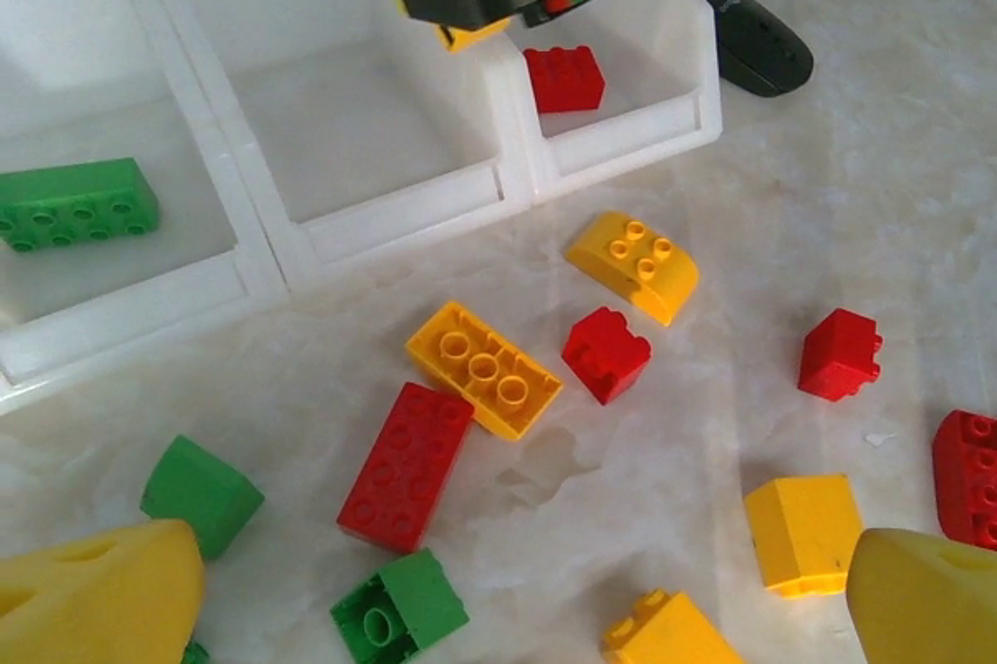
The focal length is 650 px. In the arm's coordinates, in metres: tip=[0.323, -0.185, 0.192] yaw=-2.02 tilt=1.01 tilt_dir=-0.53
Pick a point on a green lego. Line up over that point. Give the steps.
Green lego: pixel (192, 485)
Where the gripper would land: (458, 657)
Error right in the image: about -0.103 m
Error up in the image: about 0.052 m
Image right, in the arm's axes = (cos(yaw), sin(yaw)) = (cos(-2.02), sin(-2.02)) = (-0.434, -0.901)
Image up, in the arm's axes = (-sin(yaw), cos(yaw)) = (0.901, -0.434)
Move = error right * image right + error up * image up = -0.103 * (-0.434, -0.901) + 0.052 * (0.901, -0.434) = (0.092, 0.070) m
Goal = tip + move = (0.323, -0.185) + (0.092, 0.070) = (0.415, -0.115) m
Distance to move = sqrt(0.092^2 + 0.070^2) = 0.116 m
Lined up before the move (within 0.02 m)? 0.116 >= 0.02, so no
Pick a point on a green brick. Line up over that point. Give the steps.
Green brick: pixel (53, 207)
Where the gripper would land: (458, 657)
Error right in the image: about -0.192 m
Error up in the image: about 0.170 m
Image right, in the arm's axes = (cos(yaw), sin(yaw)) = (cos(-2.02), sin(-2.02)) = (-0.434, -0.901)
Image up, in the arm's axes = (-sin(yaw), cos(yaw)) = (0.901, -0.434)
Move = error right * image right + error up * image up = -0.192 * (-0.434, -0.901) + 0.170 * (0.901, -0.434) = (0.236, 0.099) m
Goal = tip + move = (0.323, -0.185) + (0.236, 0.099) = (0.559, -0.086) m
Distance to move = sqrt(0.236^2 + 0.099^2) = 0.256 m
Lined up before the move (within 0.02 m)? 0.256 >= 0.02, so no
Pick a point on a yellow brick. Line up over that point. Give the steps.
Yellow brick: pixel (804, 519)
Where the gripper would land: (458, 657)
Error right in the image: about 0.130 m
Error up in the image: about 0.048 m
Image right, in the arm's axes = (cos(yaw), sin(yaw)) = (cos(-2.02), sin(-2.02)) = (-0.434, -0.901)
Image up, in the arm's axes = (-sin(yaw), cos(yaw)) = (0.901, -0.434)
Move = error right * image right + error up * image up = 0.130 * (-0.434, -0.901) + 0.048 * (0.901, -0.434) = (-0.013, -0.138) m
Goal = tip + move = (0.323, -0.185) + (-0.013, -0.138) = (0.310, -0.323) m
Distance to move = sqrt((-0.013)^2 + (-0.138)^2) = 0.139 m
Lined up before the move (within 0.02 m)? 0.139 >= 0.02, so no
